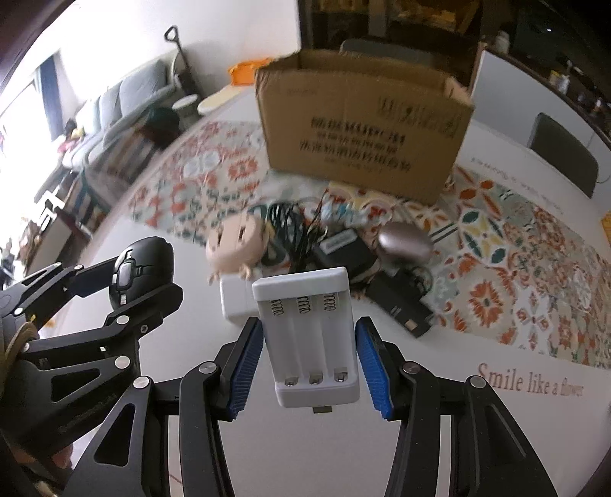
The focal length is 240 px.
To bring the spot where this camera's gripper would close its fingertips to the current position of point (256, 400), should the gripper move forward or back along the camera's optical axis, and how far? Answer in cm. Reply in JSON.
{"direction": "forward", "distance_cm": 5.2}

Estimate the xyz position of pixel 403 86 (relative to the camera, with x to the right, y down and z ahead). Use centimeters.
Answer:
(8.3, -15.6, 15.2)

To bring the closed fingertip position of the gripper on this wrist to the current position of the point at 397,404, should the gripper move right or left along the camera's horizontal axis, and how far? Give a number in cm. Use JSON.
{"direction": "right", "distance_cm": 2.7}

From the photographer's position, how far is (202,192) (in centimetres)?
31.2

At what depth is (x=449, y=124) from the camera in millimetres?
165

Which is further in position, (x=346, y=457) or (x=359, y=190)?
(x=359, y=190)

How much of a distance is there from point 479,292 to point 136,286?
12.38 inches

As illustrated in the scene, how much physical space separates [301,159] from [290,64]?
0.150m

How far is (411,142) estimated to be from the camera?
202 millimetres

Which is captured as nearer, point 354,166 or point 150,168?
point 354,166

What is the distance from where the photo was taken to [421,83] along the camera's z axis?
235mm

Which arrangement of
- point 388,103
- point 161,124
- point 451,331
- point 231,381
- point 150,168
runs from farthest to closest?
point 161,124
point 150,168
point 451,331
point 388,103
point 231,381

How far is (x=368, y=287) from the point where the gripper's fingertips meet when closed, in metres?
0.101

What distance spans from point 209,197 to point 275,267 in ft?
0.508

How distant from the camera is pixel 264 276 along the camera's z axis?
0.240m

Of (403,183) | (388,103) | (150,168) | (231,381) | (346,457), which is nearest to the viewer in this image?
(231,381)

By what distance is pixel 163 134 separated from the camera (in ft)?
1.397

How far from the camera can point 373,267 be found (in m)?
0.239

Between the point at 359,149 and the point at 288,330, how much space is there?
0.689 feet

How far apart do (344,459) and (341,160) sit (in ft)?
1.020

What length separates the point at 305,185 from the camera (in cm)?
30.2

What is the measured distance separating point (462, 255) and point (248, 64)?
1.720m

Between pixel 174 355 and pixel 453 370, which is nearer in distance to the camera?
pixel 453 370

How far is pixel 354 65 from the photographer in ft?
0.809

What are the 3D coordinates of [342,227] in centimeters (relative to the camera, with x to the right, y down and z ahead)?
(3.6, -3.9, 25.2)

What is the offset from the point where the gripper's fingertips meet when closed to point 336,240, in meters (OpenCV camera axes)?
(0.025, -0.058, 0.091)

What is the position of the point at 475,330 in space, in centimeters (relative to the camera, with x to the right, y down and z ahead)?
(17.6, 7.1, 19.7)
